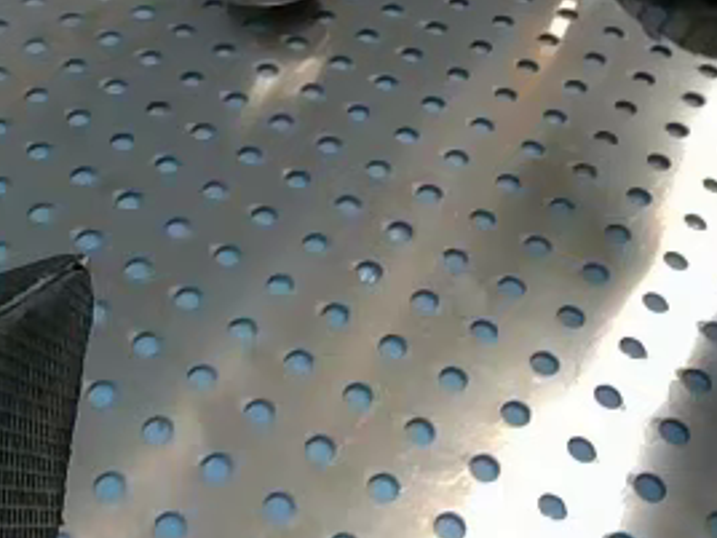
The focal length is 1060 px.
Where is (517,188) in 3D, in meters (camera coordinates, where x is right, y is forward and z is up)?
(0.039, 0.261, 0.020)

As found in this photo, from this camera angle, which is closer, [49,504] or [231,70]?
[49,504]

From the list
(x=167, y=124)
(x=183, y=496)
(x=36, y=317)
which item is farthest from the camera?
(x=167, y=124)

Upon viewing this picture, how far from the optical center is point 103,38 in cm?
29.0

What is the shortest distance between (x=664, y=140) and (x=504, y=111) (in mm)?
42

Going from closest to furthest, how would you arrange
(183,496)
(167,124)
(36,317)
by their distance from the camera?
(36,317) < (183,496) < (167,124)

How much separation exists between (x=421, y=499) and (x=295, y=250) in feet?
0.215

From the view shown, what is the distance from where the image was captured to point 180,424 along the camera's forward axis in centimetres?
21.5

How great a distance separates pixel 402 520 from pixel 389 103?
117mm

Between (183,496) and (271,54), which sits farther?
(271,54)

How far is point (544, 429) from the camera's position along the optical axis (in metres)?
0.218

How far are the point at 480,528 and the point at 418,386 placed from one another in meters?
0.032

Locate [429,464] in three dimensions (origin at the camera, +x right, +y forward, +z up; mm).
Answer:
(14, 211, -37)

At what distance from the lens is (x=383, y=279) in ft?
0.785

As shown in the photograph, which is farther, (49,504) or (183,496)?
(183,496)

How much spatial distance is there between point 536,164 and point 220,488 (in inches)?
4.50

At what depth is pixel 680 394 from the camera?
22.6cm

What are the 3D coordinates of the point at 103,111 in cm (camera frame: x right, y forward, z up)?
(-6.6, 27.0, 4.1)

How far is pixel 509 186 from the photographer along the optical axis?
10.31 inches

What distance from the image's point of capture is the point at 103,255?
24.1 cm

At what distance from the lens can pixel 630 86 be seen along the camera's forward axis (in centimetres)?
28.6

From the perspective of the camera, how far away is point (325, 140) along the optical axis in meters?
0.270

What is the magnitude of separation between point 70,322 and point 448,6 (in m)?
0.229
